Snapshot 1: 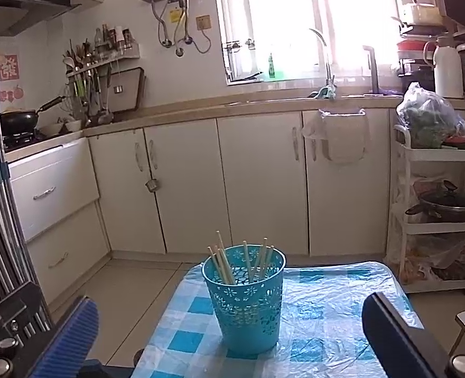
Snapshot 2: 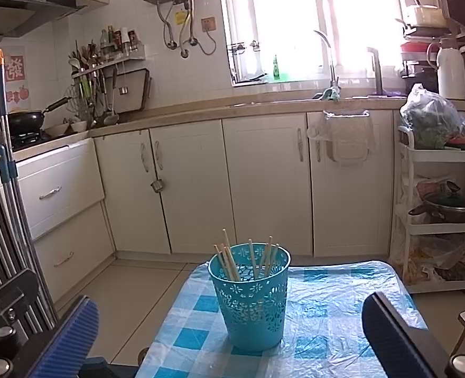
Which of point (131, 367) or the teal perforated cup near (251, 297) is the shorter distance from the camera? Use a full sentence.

Looking at point (131, 367) and the teal perforated cup near (251, 297), what sits nearer the lens is the teal perforated cup near (251, 297).

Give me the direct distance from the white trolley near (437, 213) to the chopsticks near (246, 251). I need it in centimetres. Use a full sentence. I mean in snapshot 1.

Between the white trolley near (437, 213) and the chopsticks near (246, 251), the distance is 87.5 centimeters.

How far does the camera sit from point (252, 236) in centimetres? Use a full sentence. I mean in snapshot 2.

The distance from the camera to point (252, 236) is 154.2 centimeters.

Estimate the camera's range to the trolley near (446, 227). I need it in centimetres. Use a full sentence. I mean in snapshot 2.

The distance from the camera to the trolley near (446, 227) is 102.1 centimeters.

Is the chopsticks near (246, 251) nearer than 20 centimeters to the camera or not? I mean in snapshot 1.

no

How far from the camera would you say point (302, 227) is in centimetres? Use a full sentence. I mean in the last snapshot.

From where the picture was taken, point (302, 227) is about 145.6 centimeters away.

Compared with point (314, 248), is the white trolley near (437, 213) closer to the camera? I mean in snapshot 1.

yes

